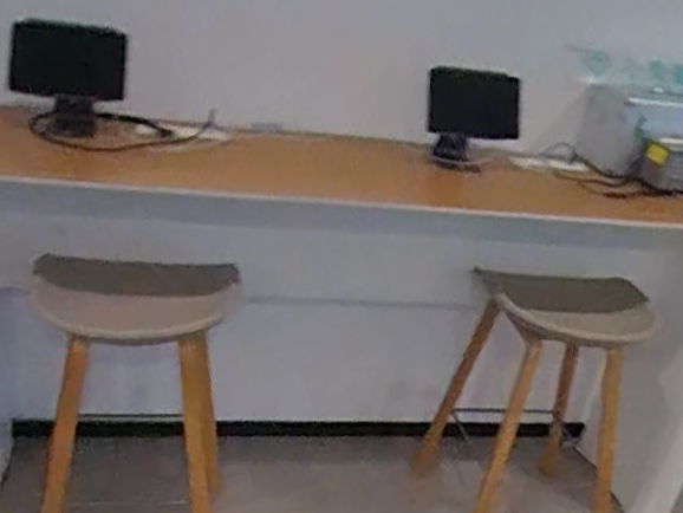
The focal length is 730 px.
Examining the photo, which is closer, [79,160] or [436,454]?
[79,160]

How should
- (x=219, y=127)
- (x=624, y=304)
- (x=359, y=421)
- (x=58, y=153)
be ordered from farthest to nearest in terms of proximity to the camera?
1. (x=359, y=421)
2. (x=624, y=304)
3. (x=219, y=127)
4. (x=58, y=153)

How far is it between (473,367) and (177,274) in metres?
0.918

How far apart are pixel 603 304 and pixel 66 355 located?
142.5 cm

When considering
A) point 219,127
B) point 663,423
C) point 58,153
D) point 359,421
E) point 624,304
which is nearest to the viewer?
point 58,153

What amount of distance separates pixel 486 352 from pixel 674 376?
54.8cm

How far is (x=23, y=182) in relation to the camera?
4.557ft

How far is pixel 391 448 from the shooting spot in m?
2.298

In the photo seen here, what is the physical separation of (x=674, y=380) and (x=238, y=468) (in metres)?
1.286

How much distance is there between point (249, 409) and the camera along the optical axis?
8.071 feet

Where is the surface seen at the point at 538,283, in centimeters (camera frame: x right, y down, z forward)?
(55.4, 7.5, 204.4)

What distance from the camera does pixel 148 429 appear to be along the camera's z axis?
209.1 centimetres

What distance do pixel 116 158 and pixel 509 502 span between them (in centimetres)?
148.4

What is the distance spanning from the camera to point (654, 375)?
2.086 metres

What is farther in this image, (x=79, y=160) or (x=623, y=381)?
(x=623, y=381)

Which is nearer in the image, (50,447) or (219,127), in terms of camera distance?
(219,127)

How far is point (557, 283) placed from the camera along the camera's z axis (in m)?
2.043

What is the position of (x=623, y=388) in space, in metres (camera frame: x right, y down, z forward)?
(0.815, 0.381, 2.100)

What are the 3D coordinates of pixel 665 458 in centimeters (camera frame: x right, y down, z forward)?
(97.1, 60.3, 217.3)

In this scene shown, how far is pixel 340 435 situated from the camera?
2.315m

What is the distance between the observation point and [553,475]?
2281mm

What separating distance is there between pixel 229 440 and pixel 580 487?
1.105 metres

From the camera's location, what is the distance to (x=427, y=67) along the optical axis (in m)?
1.828
